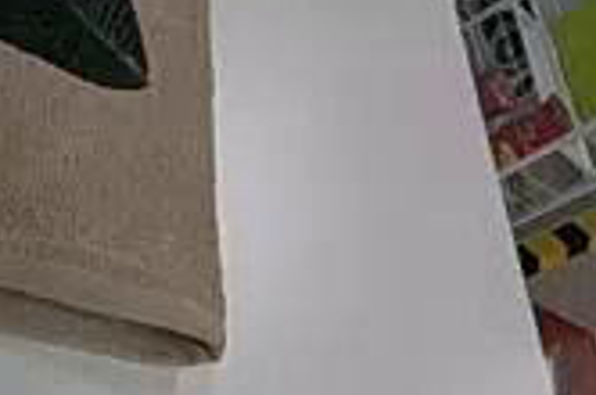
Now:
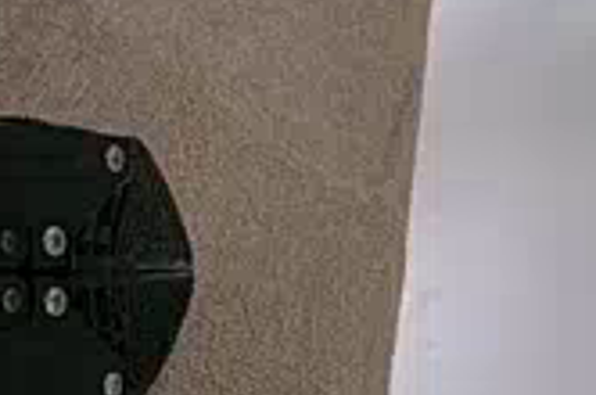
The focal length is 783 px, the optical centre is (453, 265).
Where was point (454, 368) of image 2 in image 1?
[254, 140]
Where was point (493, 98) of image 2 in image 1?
out of view
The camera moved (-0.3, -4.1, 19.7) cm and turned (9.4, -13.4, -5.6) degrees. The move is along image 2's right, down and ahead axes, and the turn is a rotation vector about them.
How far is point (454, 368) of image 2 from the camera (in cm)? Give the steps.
Same point in image 1: (254, 140)
Lens distortion: small
Corrected for the turn = (254, 140) rotated by (-9.4, 13.4, 5.6) degrees = (449, 262)
Disparity in y = 262 - 368 = -106 px
Pixels from centre = 262 - 265 = -3 px
Depth = (focal length * move down - pixels from centre * move ahead) / disparity = (783 * (-4.1) - (-3) * 19.7) / (-106) = (-3210.3 - (-59.1)) / (-106) = -3151.2 / (-106) = 29.7 cm
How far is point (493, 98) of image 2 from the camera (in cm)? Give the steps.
Same point in image 1: out of view, so can't triangulate
Estimated depth ~ 41.5 cm
